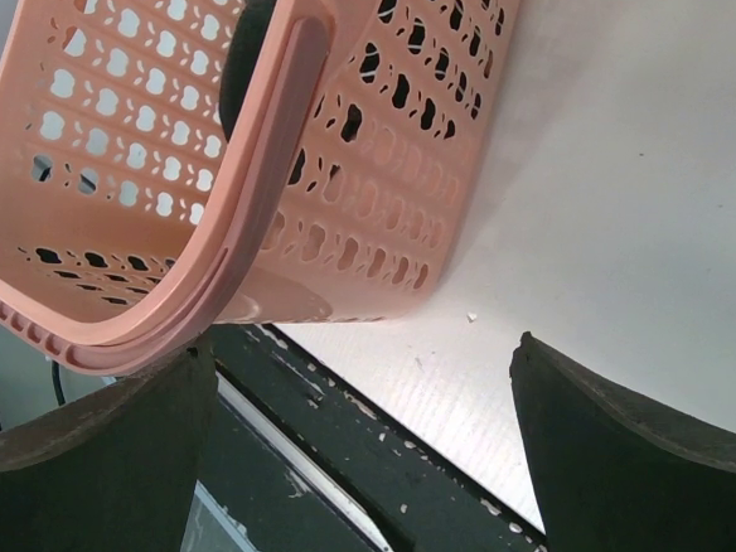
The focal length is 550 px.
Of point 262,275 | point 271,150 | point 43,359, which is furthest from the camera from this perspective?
point 43,359

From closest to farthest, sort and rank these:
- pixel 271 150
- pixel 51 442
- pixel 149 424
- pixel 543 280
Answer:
pixel 51 442
pixel 149 424
pixel 271 150
pixel 543 280

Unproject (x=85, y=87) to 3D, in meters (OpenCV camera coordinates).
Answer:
(-0.148, -0.099, 0.284)

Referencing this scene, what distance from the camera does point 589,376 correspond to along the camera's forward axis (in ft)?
0.36

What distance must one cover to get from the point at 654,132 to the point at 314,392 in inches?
9.09

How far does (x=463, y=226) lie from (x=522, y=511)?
0.479 feet

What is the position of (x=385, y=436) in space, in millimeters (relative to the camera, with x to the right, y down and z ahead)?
(10, 90, 302)

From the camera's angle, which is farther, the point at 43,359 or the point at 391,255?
the point at 43,359

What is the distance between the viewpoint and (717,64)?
9.28 inches

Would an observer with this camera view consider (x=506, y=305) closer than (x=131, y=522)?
No

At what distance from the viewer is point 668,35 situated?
249 mm

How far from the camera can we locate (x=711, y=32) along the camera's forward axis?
0.24m

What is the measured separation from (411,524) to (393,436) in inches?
1.81

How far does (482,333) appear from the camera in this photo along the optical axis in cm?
28.0

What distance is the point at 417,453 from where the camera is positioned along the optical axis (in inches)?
11.36

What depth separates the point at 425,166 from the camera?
0.786ft

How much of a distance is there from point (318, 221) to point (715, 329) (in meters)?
0.17

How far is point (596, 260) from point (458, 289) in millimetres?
71

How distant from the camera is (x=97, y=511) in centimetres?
8.2

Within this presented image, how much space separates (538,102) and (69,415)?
261 millimetres

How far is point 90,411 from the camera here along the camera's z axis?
91 mm

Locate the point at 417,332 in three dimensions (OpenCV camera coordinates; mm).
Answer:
(28, 31, 301)

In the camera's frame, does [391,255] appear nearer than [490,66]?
Yes
